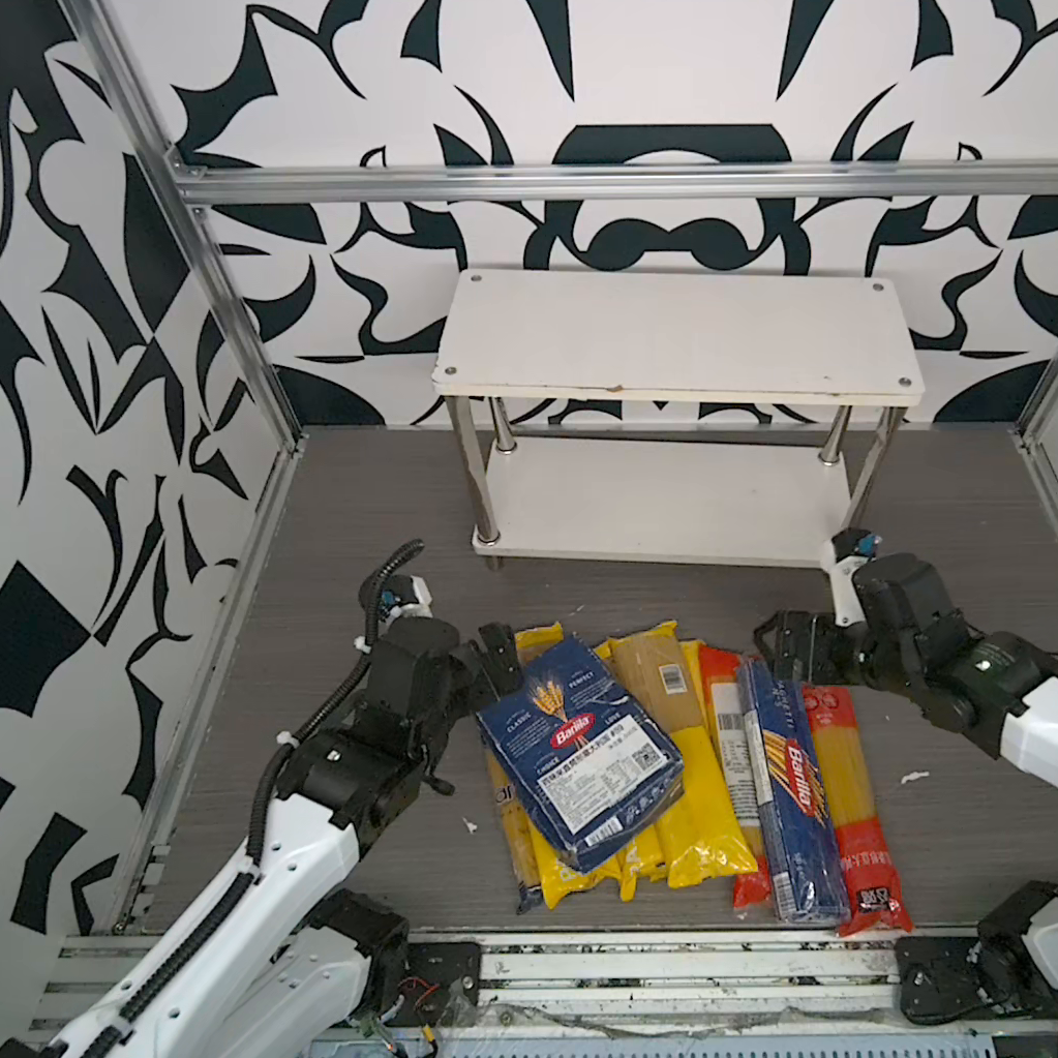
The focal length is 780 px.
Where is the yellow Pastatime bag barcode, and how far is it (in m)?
(707, 838), 0.778 m
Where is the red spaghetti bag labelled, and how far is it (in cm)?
(730, 677), 91.8 cm
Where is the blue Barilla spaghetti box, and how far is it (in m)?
(798, 808), 0.804 m
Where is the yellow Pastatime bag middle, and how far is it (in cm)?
(647, 856), 79.0 cm
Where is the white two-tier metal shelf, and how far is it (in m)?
(715, 419), 1.269 m
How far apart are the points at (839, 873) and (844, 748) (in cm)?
13.7
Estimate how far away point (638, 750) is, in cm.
78.3
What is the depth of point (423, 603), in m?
0.731
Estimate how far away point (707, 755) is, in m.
0.848
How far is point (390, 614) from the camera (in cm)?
68.1
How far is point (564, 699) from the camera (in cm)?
82.2
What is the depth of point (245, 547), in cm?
115.8
